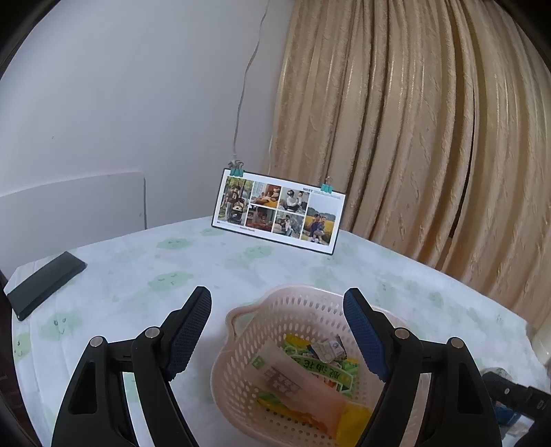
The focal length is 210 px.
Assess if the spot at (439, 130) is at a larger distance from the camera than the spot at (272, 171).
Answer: no
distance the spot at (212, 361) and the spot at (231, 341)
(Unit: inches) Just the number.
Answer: 3.0
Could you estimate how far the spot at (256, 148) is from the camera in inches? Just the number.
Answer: 44.3
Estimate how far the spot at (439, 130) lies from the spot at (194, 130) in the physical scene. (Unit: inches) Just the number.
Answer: 42.5
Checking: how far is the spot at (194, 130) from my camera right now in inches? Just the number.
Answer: 32.0
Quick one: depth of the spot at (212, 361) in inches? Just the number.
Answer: 7.1
